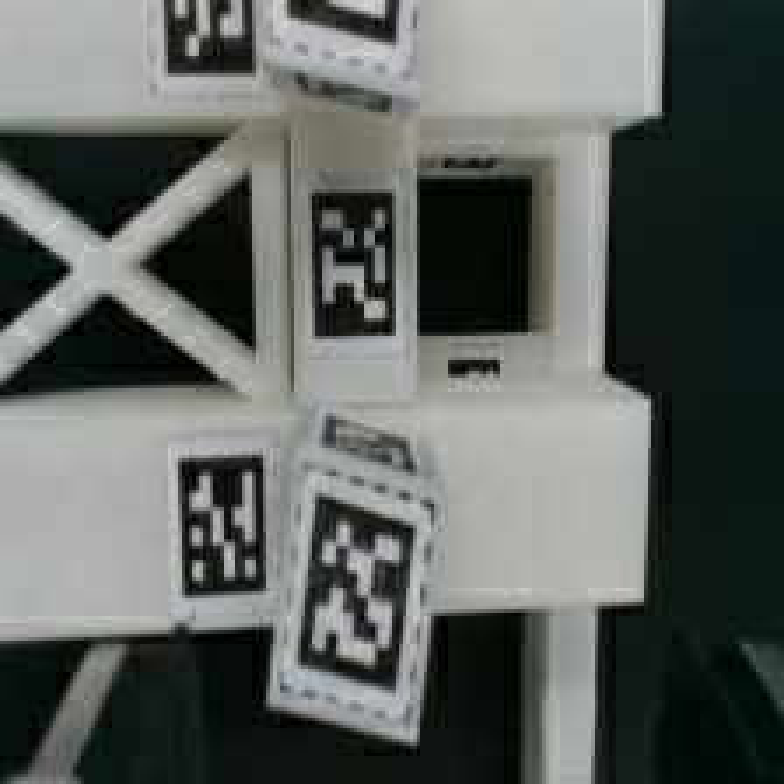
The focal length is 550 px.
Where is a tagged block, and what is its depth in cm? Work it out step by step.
Position in the image: (351, 631)
Opposite edges: (286, 567), (428, 583)
Apparent size = √((428 − 286)² + (583 − 567)²) = 143 px
True size ≈ 2.8 cm
Depth = focal length × true size ÷ apparent size = 550 × 2.8 ÷ 143 = 10.8 cm
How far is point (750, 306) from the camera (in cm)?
23.7
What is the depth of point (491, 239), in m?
0.234
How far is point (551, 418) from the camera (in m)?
0.140
